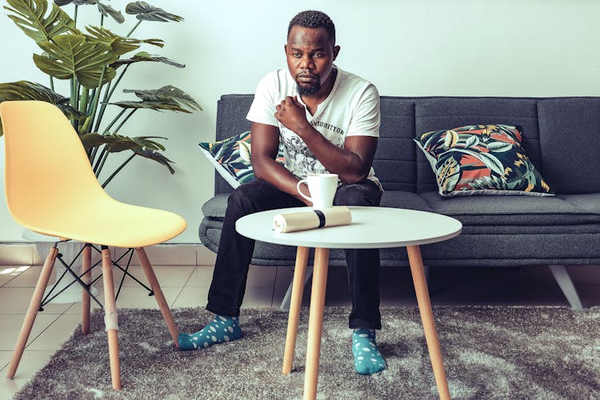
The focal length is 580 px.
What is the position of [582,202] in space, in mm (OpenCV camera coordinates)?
(1068, 8, 2199)

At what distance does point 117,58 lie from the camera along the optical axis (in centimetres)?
210

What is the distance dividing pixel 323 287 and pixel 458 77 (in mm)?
1895

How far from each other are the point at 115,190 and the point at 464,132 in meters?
1.69

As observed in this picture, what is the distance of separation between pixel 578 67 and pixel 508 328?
5.13 ft

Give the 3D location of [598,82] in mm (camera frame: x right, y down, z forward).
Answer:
(1470, -582, 2871)

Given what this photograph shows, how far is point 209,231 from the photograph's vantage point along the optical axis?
2170 millimetres

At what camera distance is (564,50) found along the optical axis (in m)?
2.85

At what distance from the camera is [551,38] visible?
9.32 feet

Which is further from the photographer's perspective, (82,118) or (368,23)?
(368,23)

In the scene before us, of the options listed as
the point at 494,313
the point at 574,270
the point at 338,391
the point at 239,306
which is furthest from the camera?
the point at 574,270

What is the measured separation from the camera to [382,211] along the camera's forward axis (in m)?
1.58

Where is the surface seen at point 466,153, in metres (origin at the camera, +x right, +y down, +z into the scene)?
(0.68, -0.19, 2.37)

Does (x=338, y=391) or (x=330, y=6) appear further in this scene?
(x=330, y=6)

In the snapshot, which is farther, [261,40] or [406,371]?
[261,40]

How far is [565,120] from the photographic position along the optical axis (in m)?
2.59

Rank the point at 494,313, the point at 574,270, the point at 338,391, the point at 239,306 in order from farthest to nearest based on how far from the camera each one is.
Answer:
the point at 574,270 → the point at 494,313 → the point at 239,306 → the point at 338,391

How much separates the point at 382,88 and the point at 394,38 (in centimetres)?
24

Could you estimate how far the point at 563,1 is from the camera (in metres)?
2.81

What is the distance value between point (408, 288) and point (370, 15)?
132cm

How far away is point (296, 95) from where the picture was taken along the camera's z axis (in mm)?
1941

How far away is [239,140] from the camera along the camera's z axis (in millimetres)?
2436

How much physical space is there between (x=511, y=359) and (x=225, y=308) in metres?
0.86
